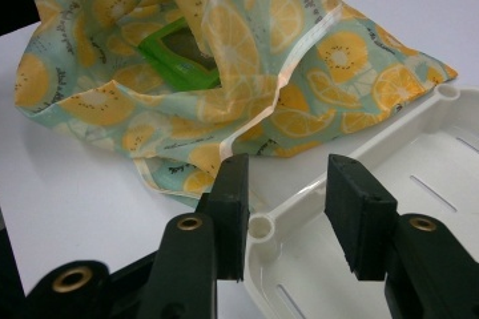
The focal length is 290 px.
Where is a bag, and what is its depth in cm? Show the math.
Pixel: (321, 76)
Edges: (16, 103), (407, 103)
Size in the image = 407 - 16 = 391 px
Real size: about 29.7 cm
Distance = focal length * real size / size in the image = 290 * 29.7 / 391 = 22.0 cm
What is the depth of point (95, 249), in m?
0.189
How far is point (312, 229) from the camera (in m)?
0.186
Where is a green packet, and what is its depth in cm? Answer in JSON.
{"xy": [185, 68], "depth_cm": 25.7}
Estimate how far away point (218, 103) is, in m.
0.187
